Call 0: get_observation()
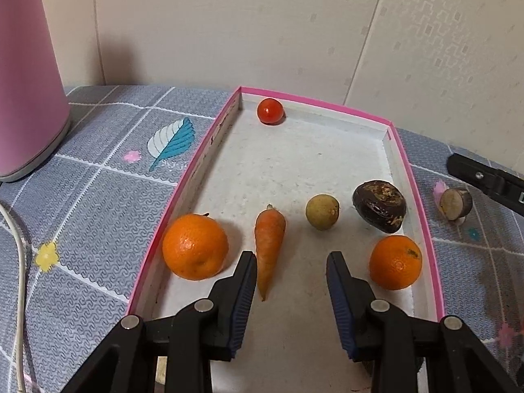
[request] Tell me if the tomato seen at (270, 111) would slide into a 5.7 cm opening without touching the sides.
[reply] Yep.
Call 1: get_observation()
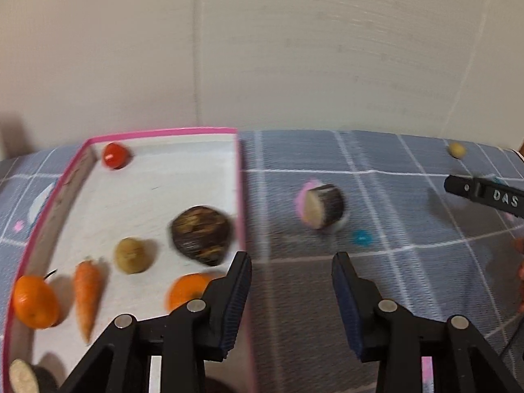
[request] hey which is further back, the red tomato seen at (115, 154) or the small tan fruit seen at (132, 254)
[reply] The red tomato.
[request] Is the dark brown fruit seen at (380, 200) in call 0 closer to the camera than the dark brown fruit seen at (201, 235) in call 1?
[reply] Nope.
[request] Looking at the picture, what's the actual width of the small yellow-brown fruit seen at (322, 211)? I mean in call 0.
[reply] 2.5 cm.
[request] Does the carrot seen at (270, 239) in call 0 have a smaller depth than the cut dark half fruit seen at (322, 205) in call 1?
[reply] Yep.
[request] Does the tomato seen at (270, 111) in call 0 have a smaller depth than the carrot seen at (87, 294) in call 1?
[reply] Nope.
